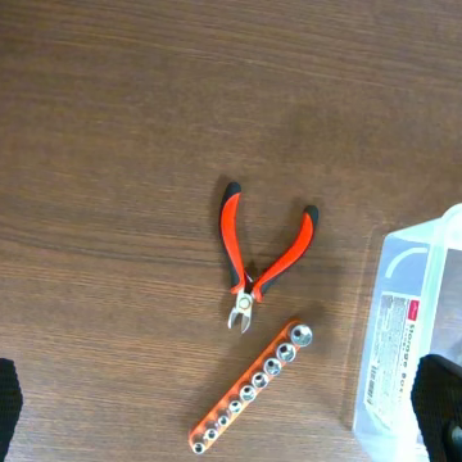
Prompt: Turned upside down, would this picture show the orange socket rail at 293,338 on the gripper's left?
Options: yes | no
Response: yes

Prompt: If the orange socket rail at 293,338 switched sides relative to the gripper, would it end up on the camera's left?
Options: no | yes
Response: yes

